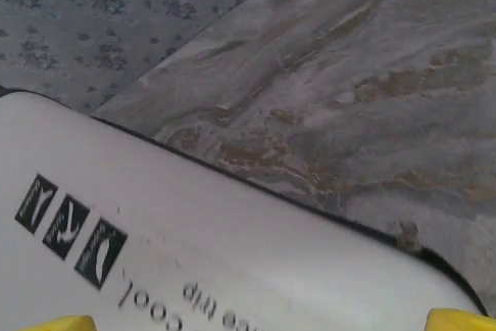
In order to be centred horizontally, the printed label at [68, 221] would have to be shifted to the right.
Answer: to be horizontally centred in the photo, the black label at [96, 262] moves right.
